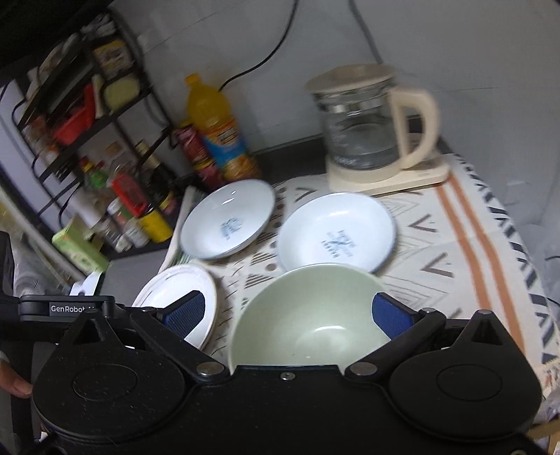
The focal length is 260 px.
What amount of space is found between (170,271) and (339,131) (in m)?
0.374

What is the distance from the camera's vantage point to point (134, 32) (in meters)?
0.360

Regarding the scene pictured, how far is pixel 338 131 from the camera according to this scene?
14.66 inches

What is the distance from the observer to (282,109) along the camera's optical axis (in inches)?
20.53

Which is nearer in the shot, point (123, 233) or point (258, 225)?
point (258, 225)

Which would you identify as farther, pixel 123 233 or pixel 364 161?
pixel 123 233

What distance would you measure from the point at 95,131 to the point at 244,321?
43.6 centimetres

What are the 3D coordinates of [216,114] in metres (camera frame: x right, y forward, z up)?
(-0.140, 0.452, 0.224)

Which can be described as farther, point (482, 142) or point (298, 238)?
point (482, 142)

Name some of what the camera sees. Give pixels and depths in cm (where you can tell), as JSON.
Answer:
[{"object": "orange juice bottle", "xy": [217, 129], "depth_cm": 46.8}, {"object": "glass kettle", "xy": [368, 122]}, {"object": "pale green bowl", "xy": [308, 315], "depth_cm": 26.9}]

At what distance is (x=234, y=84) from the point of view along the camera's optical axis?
48.0 cm

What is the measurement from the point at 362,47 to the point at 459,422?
1.839 feet

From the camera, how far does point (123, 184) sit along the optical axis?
0.435 metres

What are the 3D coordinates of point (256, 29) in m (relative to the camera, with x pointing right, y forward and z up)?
(-0.062, 0.390, 0.390)

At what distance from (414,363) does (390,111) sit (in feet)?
1.219

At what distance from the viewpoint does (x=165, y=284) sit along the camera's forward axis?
17.02 inches

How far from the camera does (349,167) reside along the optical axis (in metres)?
0.412

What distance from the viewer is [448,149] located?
17.94 inches
